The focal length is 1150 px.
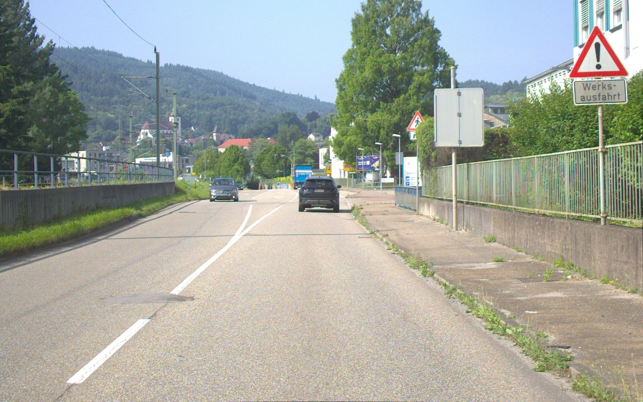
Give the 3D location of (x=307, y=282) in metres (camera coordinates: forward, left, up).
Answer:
(17.41, 0.18, -1.28)

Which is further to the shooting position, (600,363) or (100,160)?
(100,160)

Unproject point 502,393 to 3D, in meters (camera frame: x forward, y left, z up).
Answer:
(8.44, -1.35, -1.44)

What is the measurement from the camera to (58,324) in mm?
12329

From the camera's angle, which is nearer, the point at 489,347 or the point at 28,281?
the point at 489,347

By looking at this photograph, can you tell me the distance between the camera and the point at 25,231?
84.8ft

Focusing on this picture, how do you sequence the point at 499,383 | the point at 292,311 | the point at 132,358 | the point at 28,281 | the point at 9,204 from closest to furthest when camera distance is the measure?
the point at 499,383 → the point at 132,358 → the point at 292,311 → the point at 28,281 → the point at 9,204

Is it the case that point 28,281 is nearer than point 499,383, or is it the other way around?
point 499,383

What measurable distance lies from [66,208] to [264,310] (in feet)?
69.8

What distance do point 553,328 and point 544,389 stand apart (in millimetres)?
2897

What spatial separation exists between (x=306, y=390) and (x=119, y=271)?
36.2 ft

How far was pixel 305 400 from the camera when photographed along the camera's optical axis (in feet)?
26.5

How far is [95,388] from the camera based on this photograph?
27.5ft

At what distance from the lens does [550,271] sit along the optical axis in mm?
17932

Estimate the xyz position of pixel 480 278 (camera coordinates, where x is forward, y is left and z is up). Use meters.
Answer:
(17.11, -2.40, -1.21)

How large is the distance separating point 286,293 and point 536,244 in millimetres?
7340

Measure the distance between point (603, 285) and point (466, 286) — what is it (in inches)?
73.0

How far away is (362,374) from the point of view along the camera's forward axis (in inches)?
363

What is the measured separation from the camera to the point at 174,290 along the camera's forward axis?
15783 millimetres

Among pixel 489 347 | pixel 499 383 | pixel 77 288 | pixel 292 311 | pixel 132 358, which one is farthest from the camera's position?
pixel 77 288

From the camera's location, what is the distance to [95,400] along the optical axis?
7.98 metres

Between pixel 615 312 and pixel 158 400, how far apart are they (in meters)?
6.31

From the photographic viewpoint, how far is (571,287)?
1548cm
